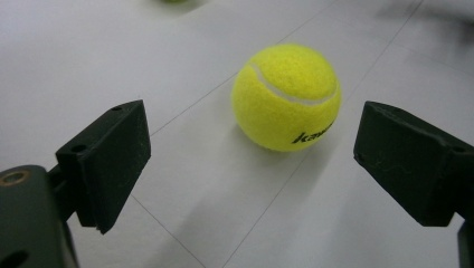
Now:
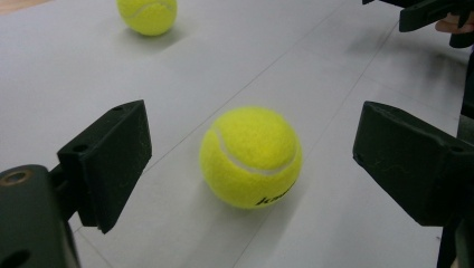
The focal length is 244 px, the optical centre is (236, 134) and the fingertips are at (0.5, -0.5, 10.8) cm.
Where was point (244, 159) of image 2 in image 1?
[284, 87]
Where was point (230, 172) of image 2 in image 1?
[269, 102]
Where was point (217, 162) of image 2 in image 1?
[254, 93]
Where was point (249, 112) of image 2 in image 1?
[287, 46]
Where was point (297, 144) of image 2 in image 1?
[337, 80]
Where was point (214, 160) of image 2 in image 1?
[251, 91]
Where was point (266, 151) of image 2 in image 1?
[308, 79]
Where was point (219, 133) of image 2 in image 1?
[256, 65]
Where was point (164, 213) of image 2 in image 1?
[194, 157]
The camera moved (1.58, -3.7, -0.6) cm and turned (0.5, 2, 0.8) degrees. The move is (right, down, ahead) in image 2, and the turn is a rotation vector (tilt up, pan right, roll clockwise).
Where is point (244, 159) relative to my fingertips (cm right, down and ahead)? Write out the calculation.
Same point in image 1: (284, 87)
Lens distortion: small
Corrected for the turn = (284, 87) rotated by (-0.5, -2, -0.8) degrees = (274, 89)
Parallax in y = 89 − 159 = -70 px
Pixels from centre = 89 − 134 = -45 px
Depth = (focal length × move down − pixels from centre × move ahead) ÷ parallax = (244 × (-3.7) − (-45) × (-0.6)) ÷ (-70) = (-902.8 − 27) ÷ (-70) = -929.8 ÷ (-70) = 13.3 cm
Right of the camera = (x − centre x) × depth ÷ focal length = (244 − 236) × 13.3 ÷ 244 = 0.4 cm
Down from the camera = (y − centre y) × depth ÷ focal length = (159 − 134) × 13.3 ÷ 244 = 1.4 cm
From the fingertips = (right, down, depth) − fingertips = (0.4, 1.4, 13.3) − (0.5, -0.5, 10.8) = (-0.1, 1.9, 2.5) cm
Would the fingertips close on that exact spot? no
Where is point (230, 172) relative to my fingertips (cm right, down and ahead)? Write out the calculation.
Same point in image 1: (269, 102)
Lens distortion: small
Corrected for the turn = (269, 102) rotated by (-0.5, -2, -0.8) degrees = (260, 104)
Parallax in y = 104 − 172 = -68 px
Pixels from centre = 104 − 134 = -30 px
Depth = (focal length × move down − pixels from centre × move ahead) ÷ parallax = (244 × (-3.7) − (-30) × (-0.6)) ÷ (-68) = (-902.8 − 18) ÷ (-68) = -920.8 ÷ (-68) = 13.5 cm
Right of the camera = (x − centre x) × depth ÷ focal length = (230 − 236) × 13.5 ÷ 244 = -0.3 cm
Down from the camera = (y − centre y) × depth ÷ focal length = (172 − 134) × 13.5 ÷ 244 = 2.1 cm
From the fingertips = (right, down, depth) − fingertips = (-0.3, 2.1, 13.5) − (0.5, -0.5, 10.8) = (-0.8, 2.6, 2.7) cm
Would the fingertips close on that exact spot? no
